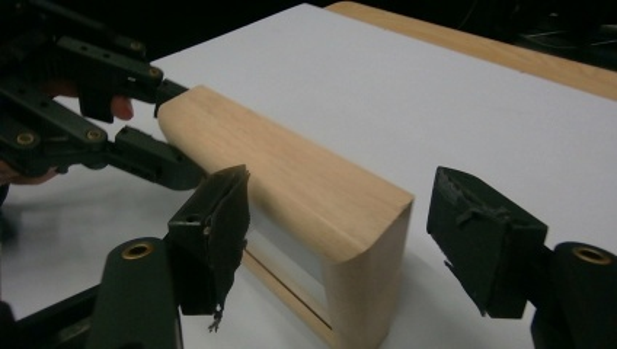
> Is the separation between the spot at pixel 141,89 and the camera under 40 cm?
yep
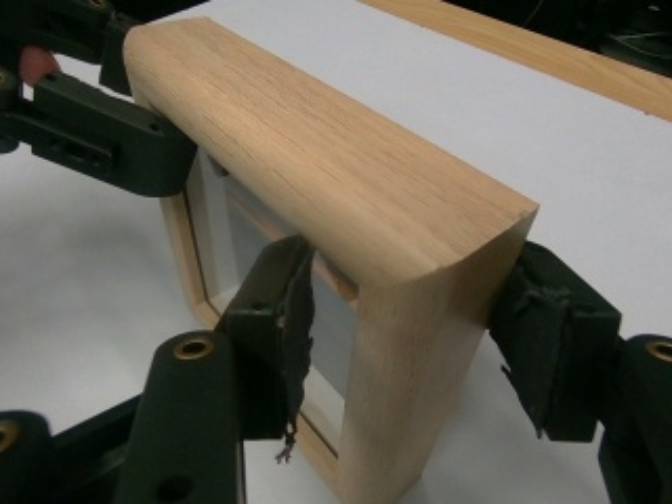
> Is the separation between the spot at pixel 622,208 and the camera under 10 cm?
nope
